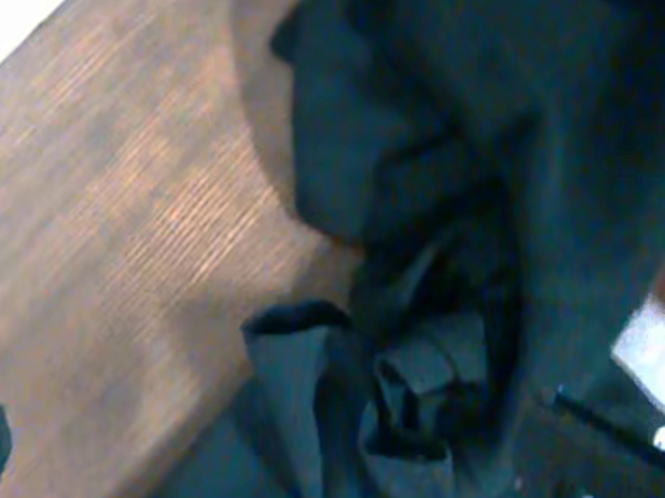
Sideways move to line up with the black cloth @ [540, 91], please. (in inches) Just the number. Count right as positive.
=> +3.0
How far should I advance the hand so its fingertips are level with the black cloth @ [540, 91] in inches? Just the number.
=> 3.2
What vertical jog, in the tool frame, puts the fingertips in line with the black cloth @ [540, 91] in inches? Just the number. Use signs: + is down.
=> -1.5
